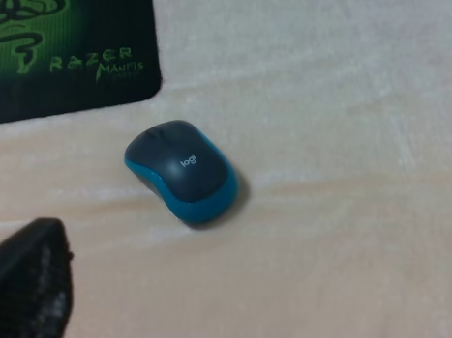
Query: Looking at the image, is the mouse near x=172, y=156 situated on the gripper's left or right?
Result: left
